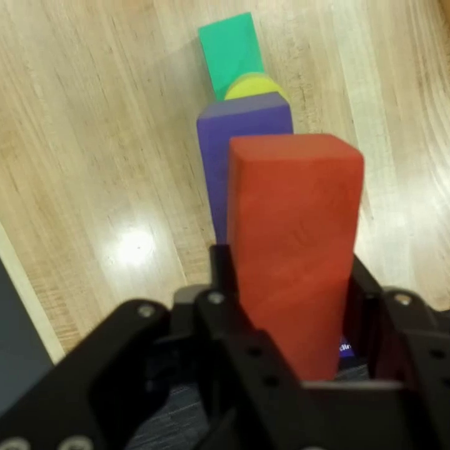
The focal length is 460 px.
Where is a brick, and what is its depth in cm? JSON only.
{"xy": [295, 218], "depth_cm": 13.2}
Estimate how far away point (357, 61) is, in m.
0.376
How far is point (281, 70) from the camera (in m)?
0.384
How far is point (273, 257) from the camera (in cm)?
13.7
